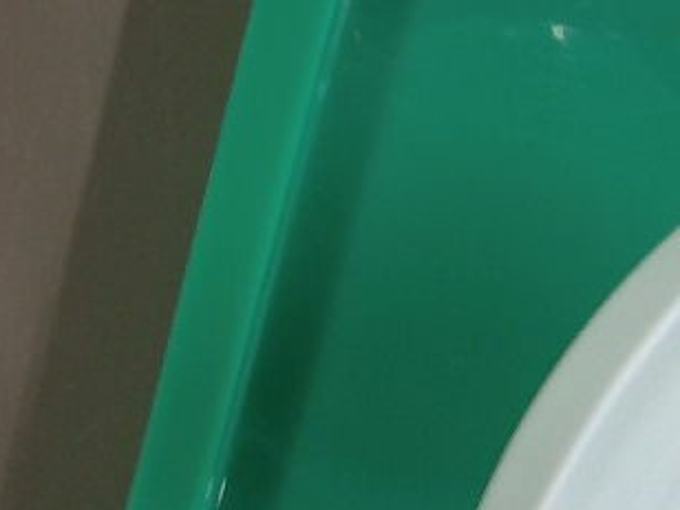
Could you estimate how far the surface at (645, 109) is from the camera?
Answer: 24.0 centimetres
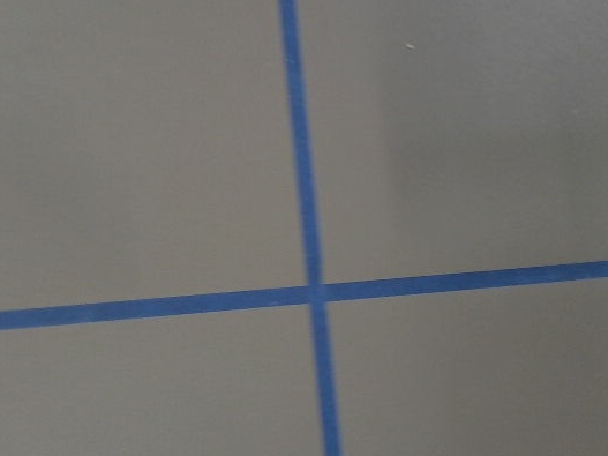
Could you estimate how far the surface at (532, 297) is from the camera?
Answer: 31.1 centimetres
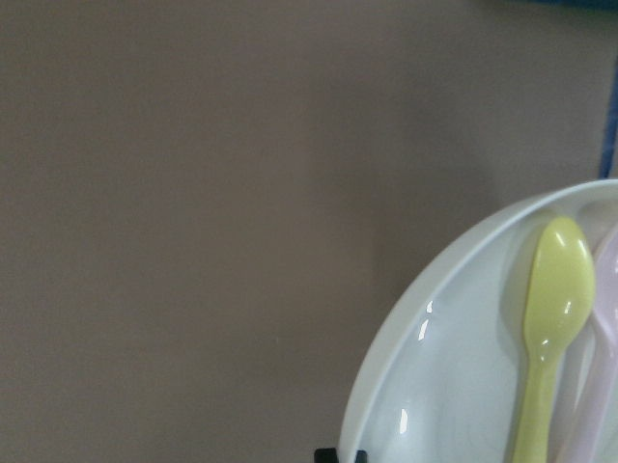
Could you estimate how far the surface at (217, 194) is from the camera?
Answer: 20.0 centimetres
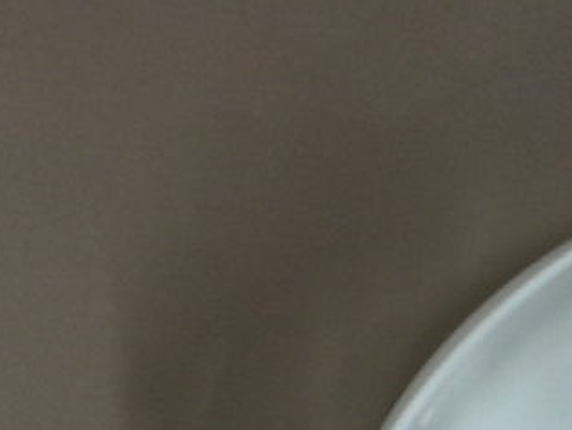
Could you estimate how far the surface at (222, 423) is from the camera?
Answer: 15.7 centimetres
